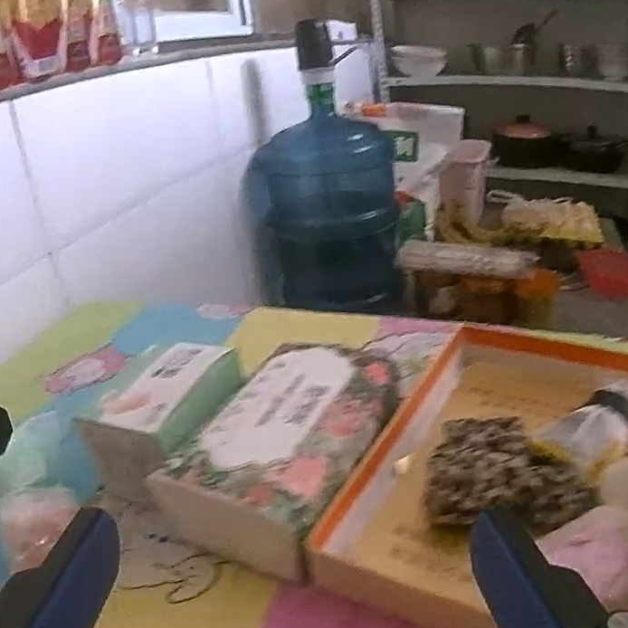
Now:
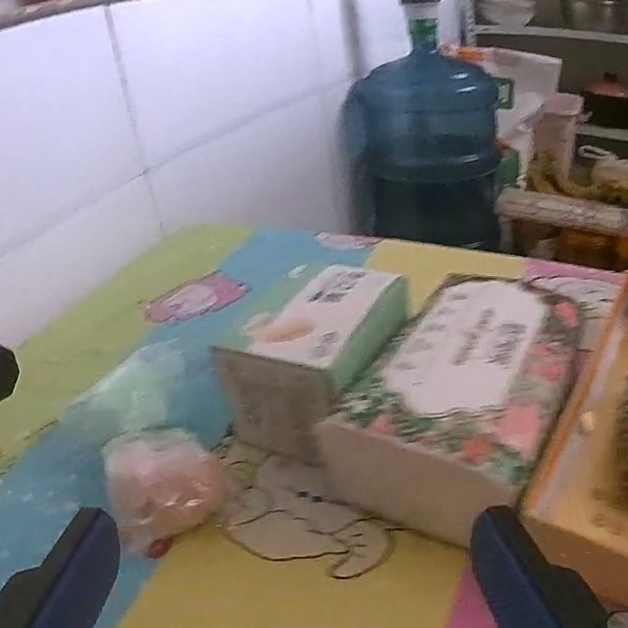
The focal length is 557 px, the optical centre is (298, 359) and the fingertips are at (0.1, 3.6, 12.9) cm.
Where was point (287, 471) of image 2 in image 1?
[142, 518]
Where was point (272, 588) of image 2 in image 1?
[121, 610]
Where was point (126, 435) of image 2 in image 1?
[14, 491]
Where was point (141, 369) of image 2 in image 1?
[27, 437]
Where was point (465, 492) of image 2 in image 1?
[260, 531]
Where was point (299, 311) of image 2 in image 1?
[143, 386]
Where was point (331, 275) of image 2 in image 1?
[174, 352]
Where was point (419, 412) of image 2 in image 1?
[219, 466]
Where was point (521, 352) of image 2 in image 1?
[318, 411]
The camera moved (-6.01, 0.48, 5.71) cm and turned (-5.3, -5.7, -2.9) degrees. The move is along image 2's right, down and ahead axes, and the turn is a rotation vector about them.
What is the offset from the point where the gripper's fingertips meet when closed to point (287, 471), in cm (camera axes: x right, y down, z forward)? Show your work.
Match in image 1: (142, 518)
Lens distortion: too large to triangulate
Depth by eye ≈ 27.7 cm
Right of the camera = (x - centre x) * depth / focal length = (287 - 298) * 27.7 / 557 = -0.5 cm
Down from the camera = (y - centre y) * depth / focal length = (471 - 359) * 27.7 / 557 = 5.6 cm
Offset = (right, down, depth) - fingertips = (-0.5, 5.6, 27.7) - (0.1, 3.6, 12.9) = (-0.6, 2.0, 14.8) cm
Is that point where the fingertips would close? no
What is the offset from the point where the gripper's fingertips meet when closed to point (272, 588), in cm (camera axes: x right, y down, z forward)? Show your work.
Match in image 1: (121, 610)
Lens distortion: too large to triangulate
Depth by eye ≈ 22.3 cm
Right of the camera ≈ -1.1 cm
Down from the camera ≈ 9.8 cm
Offset = (right, down, depth) - fingertips = (-1.1, 9.8, 22.3) - (0.1, 3.6, 12.9) = (-1.2, 6.2, 9.4) cm
Is that point where the fingertips would close? no
